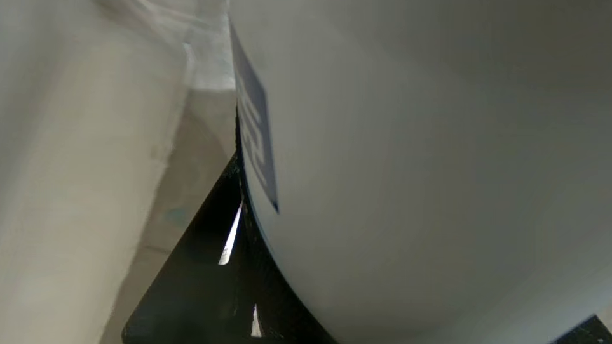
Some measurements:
point [173, 176] distance to camera:
45 centimetres
camera-to-point [115, 271] distance:
41 centimetres
far object point [81, 157] vs point [225, 99]:
point [225, 99]
lens-to-point [93, 325] distance:
40 centimetres
camera depth of point [74, 197]:
41 centimetres
point [173, 176] / point [7, 205] distance:
15 centimetres
